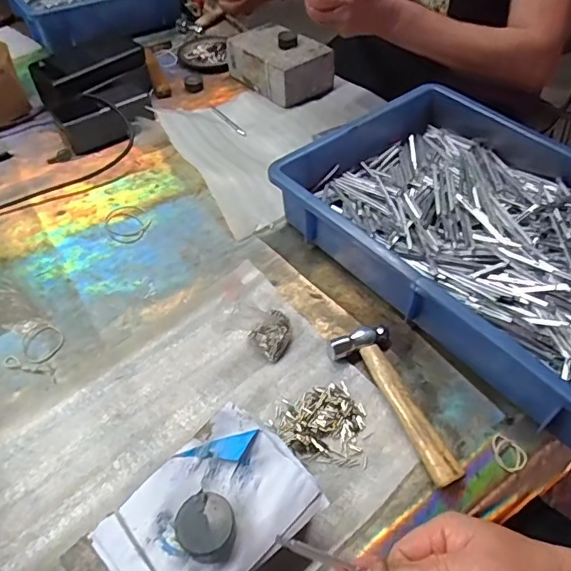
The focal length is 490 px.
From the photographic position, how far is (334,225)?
1.585 feet

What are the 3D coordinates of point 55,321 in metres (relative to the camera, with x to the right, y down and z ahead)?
(-0.231, 0.036, 0.489)

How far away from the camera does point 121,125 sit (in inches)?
27.06

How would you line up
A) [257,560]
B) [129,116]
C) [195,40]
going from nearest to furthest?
1. [257,560]
2. [129,116]
3. [195,40]

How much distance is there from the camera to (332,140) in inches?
22.13

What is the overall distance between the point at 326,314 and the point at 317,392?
9.0cm

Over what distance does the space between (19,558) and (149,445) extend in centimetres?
11.3

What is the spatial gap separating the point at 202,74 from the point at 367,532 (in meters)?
0.717

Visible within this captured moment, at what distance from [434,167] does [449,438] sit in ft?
1.077

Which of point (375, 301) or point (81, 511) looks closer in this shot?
point (81, 511)

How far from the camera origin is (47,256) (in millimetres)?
543

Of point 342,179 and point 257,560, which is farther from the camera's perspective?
point 342,179

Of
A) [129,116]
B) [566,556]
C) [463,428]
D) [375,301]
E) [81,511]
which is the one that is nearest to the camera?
[566,556]

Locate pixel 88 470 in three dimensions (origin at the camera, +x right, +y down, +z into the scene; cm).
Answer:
(-15.7, 14.7, 38.8)

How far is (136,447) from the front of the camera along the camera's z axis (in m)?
0.401

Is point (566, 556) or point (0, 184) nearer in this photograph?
point (566, 556)

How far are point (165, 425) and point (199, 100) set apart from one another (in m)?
0.536

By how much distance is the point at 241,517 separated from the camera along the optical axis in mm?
340

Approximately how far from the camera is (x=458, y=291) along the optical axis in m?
0.462

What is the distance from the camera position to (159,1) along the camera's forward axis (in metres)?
0.844

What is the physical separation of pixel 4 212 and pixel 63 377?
0.858ft

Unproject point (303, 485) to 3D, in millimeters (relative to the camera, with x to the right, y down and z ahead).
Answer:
(13, 144, 351)

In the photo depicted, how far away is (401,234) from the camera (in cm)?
50.7
